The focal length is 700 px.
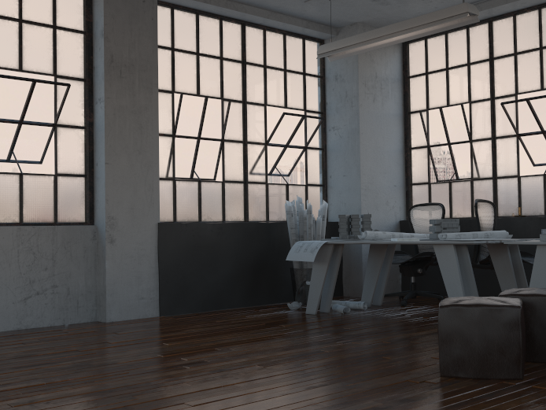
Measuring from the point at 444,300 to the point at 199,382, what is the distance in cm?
143

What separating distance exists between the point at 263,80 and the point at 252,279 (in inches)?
90.8

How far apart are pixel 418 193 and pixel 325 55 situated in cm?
237

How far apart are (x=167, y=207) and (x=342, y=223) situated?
70.8 inches

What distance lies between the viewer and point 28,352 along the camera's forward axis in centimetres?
493

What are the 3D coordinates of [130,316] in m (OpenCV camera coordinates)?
(-1.32, 1.04, 6.60)

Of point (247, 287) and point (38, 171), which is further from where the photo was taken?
point (38, 171)

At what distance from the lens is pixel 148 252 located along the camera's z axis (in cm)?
674

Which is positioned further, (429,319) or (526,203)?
(526,203)

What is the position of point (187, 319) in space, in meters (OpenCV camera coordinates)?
(-0.79, 1.06, 6.54)

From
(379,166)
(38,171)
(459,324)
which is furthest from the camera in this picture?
(38,171)

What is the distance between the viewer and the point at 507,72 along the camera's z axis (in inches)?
300

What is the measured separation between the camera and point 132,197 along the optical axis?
6.66 m

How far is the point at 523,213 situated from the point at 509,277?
5.96ft

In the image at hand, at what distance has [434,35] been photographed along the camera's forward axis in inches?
330

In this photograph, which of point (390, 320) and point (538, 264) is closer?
point (538, 264)

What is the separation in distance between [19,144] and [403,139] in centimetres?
453

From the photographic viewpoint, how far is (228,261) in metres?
7.31

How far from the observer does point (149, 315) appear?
22.0 feet

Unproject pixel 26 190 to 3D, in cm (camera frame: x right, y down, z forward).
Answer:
(-217, -12, 629)

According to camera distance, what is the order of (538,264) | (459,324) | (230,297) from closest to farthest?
1. (459,324)
2. (538,264)
3. (230,297)

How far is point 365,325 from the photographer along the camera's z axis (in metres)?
5.78

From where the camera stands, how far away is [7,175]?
244 inches
